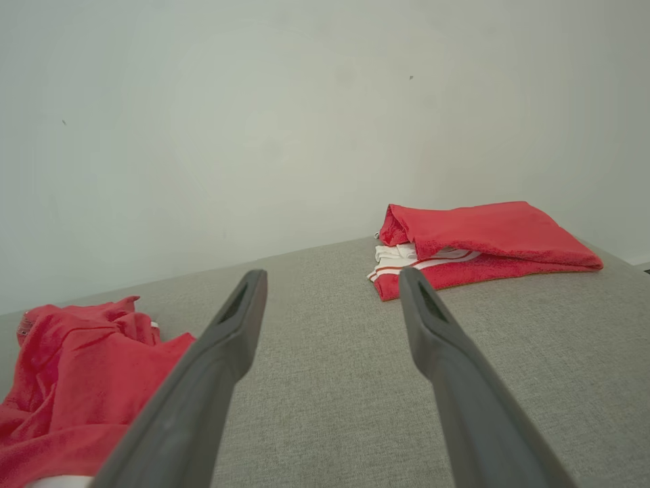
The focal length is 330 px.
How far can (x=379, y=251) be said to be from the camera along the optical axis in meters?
0.396

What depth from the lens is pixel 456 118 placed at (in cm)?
57.7

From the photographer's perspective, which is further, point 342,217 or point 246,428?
point 342,217

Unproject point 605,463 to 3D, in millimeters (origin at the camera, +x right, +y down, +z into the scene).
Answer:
(152, 119, 155)

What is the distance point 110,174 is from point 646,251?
109.5 centimetres

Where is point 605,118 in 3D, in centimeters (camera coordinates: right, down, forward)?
(51.6, -23.3, 58.1)

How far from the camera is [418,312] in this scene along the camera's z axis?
0.296ft

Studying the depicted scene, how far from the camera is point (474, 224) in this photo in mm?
351

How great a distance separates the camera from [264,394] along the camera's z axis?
24.2 cm

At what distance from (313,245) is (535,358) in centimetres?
46.7

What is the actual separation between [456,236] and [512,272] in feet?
0.216

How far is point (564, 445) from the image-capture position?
0.169m

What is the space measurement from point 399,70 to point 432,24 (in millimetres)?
82

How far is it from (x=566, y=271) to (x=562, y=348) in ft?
0.376

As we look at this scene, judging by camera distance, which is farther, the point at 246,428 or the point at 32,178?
the point at 32,178

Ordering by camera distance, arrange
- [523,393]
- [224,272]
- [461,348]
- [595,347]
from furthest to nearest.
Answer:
1. [224,272]
2. [595,347]
3. [523,393]
4. [461,348]

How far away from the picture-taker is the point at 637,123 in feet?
1.919

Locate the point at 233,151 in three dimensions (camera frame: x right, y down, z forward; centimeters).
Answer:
(-15.4, -15.7, 58.4)

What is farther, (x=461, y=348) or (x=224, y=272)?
(x=224, y=272)

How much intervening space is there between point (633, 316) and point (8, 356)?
0.612 m

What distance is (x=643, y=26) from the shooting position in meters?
0.530

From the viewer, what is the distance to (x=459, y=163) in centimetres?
60.3

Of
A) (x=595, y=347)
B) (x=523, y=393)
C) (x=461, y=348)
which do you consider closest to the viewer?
(x=461, y=348)
